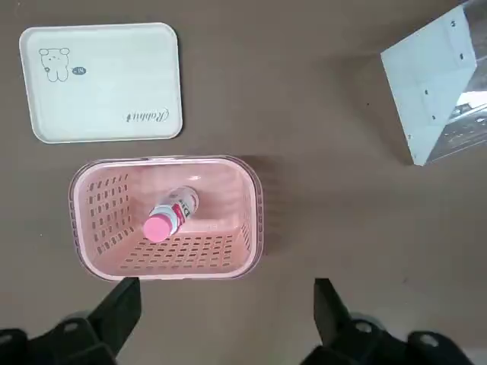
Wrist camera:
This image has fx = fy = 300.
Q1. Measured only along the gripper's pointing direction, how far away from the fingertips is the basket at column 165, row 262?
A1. 35 centimetres forward.

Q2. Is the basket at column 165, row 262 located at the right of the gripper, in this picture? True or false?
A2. False.

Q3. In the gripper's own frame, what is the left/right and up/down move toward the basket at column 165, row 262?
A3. 14 centimetres left and 13 centimetres down.

